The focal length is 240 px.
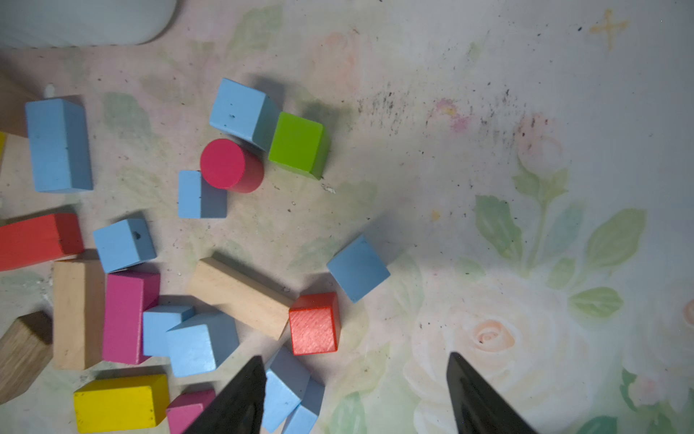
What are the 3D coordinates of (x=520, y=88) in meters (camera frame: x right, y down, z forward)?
(0.124, -0.093, 0.178)

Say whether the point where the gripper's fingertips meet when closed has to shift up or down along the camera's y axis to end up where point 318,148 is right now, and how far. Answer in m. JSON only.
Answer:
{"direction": "up", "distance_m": 0.096}

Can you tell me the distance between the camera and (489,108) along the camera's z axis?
179 mm

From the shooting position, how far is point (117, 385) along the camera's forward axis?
18.3 cm

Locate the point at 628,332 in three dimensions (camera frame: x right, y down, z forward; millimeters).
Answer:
(207, 74, 181)

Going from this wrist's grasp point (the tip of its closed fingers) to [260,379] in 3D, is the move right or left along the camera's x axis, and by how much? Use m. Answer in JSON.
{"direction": "left", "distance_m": 0.034}

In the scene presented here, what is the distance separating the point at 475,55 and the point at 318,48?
11.6 cm

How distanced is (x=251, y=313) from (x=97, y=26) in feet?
0.661

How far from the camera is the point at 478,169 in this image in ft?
0.592

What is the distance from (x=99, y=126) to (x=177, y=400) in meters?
0.206

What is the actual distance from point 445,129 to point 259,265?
17.0 cm

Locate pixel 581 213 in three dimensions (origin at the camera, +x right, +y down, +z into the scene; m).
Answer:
(0.170, -0.008, 0.179)

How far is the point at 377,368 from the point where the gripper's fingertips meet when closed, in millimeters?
108

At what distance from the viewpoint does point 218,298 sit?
175 mm

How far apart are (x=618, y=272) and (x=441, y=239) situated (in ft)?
0.434

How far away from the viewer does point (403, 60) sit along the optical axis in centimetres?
18.0

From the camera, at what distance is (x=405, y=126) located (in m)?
0.181

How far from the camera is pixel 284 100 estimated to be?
184 millimetres

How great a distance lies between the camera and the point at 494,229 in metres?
0.181

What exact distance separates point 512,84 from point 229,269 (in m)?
0.244

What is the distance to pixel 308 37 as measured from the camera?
0.182 metres

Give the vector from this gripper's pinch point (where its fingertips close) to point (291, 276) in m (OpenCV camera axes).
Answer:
(-0.046, -0.013, 0.092)
